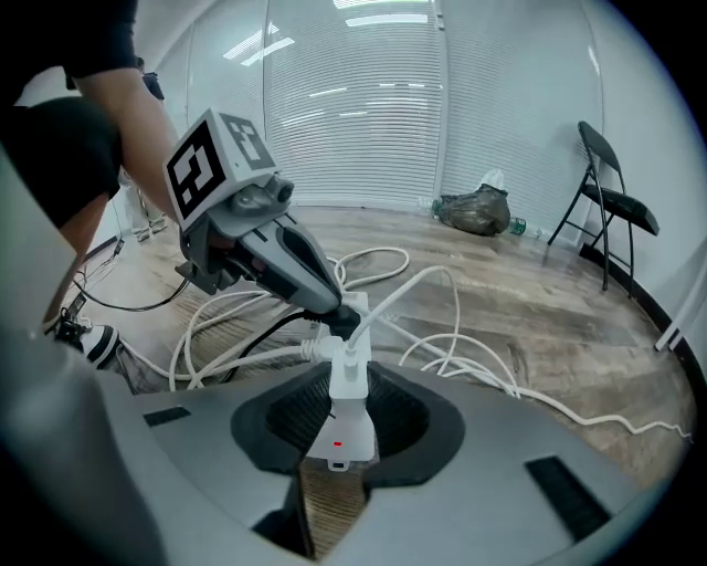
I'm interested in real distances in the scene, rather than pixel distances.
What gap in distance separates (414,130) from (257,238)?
40.57 inches

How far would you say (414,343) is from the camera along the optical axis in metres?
0.198

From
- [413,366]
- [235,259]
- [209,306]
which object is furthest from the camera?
[209,306]

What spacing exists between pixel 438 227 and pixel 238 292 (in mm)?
752

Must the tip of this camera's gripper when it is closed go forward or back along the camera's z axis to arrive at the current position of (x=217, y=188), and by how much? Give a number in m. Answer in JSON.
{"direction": "back", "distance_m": 0.025}

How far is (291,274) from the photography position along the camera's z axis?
0.132 meters

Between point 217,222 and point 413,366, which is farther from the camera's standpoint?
point 413,366

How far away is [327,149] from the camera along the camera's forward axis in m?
0.867

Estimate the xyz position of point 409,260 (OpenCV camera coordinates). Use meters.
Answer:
(0.137, -0.049, 0.393)

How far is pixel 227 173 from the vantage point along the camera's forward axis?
7.8cm

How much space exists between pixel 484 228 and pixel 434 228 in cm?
21.8

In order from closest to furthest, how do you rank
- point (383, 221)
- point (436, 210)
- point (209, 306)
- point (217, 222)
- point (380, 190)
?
point (217, 222) → point (209, 306) → point (383, 221) → point (436, 210) → point (380, 190)

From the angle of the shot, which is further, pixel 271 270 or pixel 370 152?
pixel 370 152

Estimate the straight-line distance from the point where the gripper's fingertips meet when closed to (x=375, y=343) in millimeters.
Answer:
120

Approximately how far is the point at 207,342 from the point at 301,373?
23.8 cm

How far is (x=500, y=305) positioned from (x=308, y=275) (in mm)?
356

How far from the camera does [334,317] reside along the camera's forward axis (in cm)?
17.2

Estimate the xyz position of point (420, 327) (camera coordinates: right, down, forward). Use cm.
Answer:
(10.2, 7.2, 23.7)

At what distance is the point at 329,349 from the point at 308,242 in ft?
0.373

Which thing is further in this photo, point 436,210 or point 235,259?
point 436,210

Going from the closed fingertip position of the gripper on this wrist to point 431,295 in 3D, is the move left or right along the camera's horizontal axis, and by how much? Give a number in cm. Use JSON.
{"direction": "right", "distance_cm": 15.4}

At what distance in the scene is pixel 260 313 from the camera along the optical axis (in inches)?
10.36

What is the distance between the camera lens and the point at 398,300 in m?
0.288

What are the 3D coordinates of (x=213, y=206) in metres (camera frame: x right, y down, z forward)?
(-0.100, -0.053, 0.093)

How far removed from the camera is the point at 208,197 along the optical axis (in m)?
0.083

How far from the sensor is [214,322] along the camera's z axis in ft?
0.774

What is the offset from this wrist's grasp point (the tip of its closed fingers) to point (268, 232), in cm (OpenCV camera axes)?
(-6.7, -9.5, 2.8)
